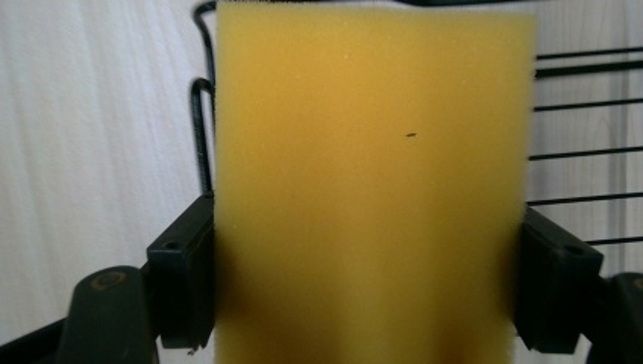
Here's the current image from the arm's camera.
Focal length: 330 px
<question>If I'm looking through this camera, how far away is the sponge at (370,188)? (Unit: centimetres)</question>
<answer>~6.2 centimetres.</answer>
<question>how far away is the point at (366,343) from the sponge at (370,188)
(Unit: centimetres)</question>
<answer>~3.1 centimetres.</answer>
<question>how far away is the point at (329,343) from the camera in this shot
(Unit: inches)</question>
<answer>~2.6 inches.</answer>
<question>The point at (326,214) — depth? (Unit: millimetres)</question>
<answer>~62 millimetres.</answer>
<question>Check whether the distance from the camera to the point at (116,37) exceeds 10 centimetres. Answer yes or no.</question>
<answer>Yes.</answer>
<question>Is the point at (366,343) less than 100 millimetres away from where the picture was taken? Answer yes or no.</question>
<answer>Yes.</answer>
